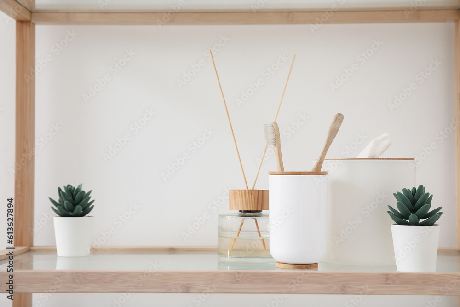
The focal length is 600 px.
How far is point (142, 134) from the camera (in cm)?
91.1
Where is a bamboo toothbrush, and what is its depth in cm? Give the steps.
Pixel: (329, 140)
Edges: (315, 171), (340, 113)
Apparent span = √((340 − 315)² + (171 − 113)²) = 63 px
Actual span ≈ 7.6 cm
Distance = focal length × actual span / apparent span = 600 × 7.6 / 63 = 72.4 cm
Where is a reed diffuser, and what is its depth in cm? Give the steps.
Pixel: (246, 211)
Edges: (211, 53), (244, 261)
Apparent span = √((244 − 211)² + (261 − 53)²) = 211 px
Actual span ≈ 27.2 cm
Distance = focal length × actual span / apparent span = 600 × 27.2 / 211 = 77.3 cm
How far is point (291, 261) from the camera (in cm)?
70.0
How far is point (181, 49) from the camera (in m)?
0.914
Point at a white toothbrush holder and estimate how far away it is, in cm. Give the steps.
Pixel: (298, 217)
Edges: (298, 171), (298, 268)
Apparent span = 268 − 171 = 97 px
Actual span ≈ 11.3 cm
Distance = focal length × actual span / apparent span = 600 × 11.3 / 97 = 69.9 cm
